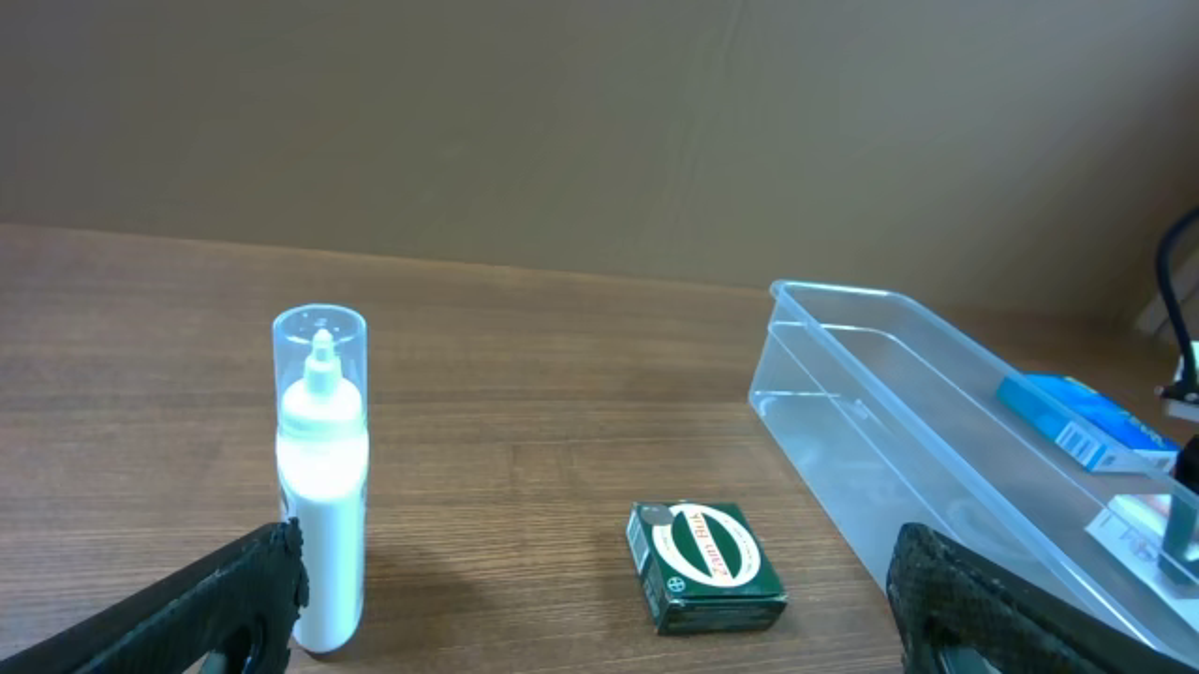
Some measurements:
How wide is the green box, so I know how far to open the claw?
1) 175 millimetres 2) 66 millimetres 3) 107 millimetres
2) 66 millimetres
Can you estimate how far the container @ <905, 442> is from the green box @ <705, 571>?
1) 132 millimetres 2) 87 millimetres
1) 132 millimetres
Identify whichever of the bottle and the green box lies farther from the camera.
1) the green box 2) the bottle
1) the green box
